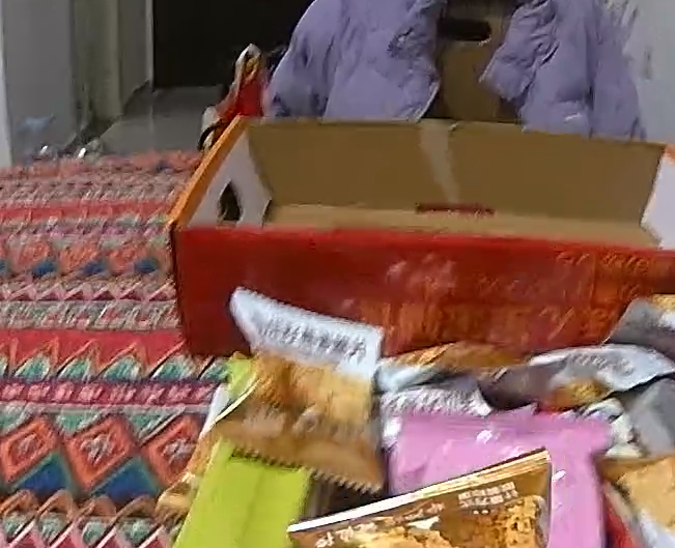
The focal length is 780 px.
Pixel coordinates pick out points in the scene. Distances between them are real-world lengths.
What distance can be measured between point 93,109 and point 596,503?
4.04 metres

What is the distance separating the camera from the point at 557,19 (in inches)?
47.70

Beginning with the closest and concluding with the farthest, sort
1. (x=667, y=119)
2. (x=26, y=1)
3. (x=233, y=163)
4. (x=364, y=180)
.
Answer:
(x=233, y=163), (x=364, y=180), (x=667, y=119), (x=26, y=1)

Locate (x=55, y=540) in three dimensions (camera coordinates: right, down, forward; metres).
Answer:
(-0.108, 0.094, 0.264)

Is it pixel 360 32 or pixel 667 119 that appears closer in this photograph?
pixel 360 32

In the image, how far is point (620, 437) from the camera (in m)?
0.28

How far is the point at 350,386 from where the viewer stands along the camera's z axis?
0.29 meters

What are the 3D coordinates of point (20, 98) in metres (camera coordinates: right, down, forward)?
(-1.229, -0.709, 2.780)

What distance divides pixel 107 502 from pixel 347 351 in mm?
113

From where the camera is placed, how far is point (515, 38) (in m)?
1.23

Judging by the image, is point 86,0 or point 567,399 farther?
point 86,0

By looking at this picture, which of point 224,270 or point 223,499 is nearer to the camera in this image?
point 223,499

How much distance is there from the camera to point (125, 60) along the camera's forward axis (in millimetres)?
4294

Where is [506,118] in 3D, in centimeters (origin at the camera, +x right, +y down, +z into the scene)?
(28.0, -27.1, 128.7)

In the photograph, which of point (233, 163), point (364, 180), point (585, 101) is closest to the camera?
point (233, 163)

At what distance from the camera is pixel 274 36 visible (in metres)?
4.71

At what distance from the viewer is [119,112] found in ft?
13.78

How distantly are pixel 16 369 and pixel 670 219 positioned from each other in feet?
1.47

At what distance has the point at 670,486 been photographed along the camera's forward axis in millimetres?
233

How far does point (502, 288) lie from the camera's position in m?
0.36

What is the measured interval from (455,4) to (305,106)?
12.28 inches

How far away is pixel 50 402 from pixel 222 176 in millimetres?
183

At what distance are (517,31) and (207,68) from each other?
3.84m
